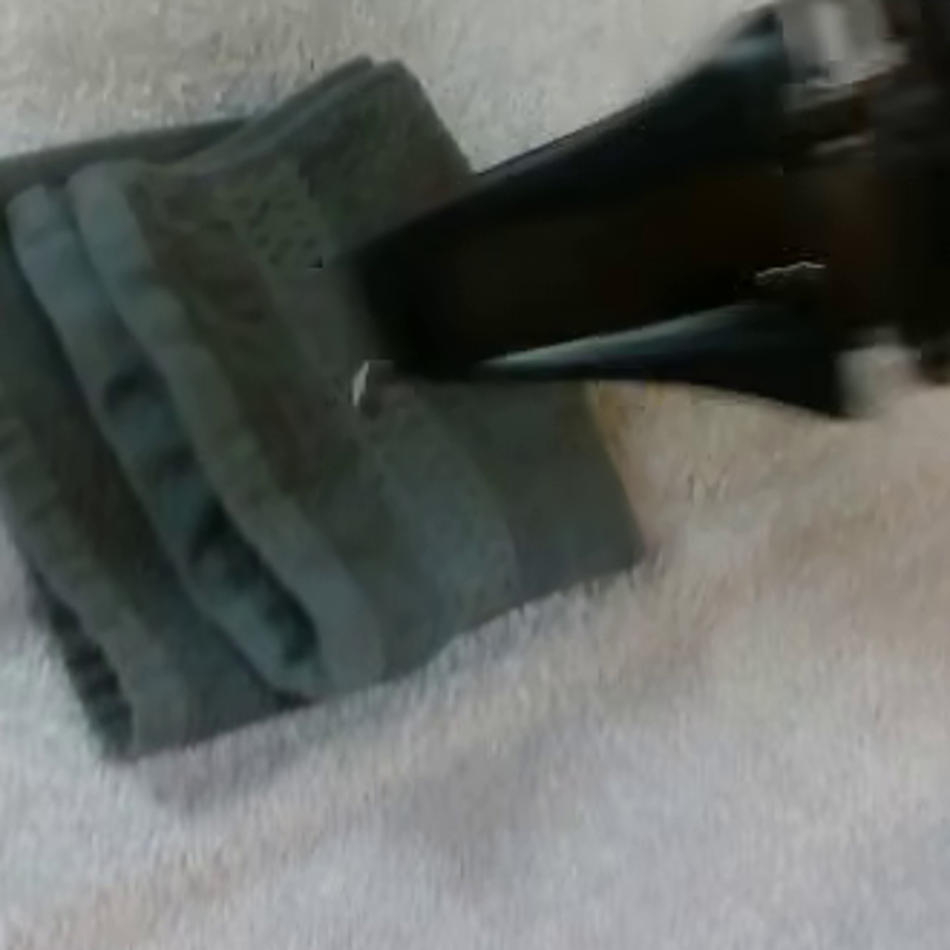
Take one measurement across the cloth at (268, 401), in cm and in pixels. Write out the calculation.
Real size: about 13.5 cm
Edge pixels: (152, 135), (388, 676)
Size in pixels = sqrt((388 - 152)^2 + (676 - 135)^2) = 590 px
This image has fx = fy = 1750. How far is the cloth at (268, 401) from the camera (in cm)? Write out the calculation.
Depth = focal length * real size / size in pixels = 1750 * 13.5 / 590 = 40.0 cm
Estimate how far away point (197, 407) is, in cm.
38.6
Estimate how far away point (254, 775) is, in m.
0.371
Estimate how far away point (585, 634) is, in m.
0.436
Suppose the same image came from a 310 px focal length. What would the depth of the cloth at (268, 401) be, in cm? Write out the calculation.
Depth = focal length * real size / size in pixels = 310 * 13.5 / 590 = 7.1 cm
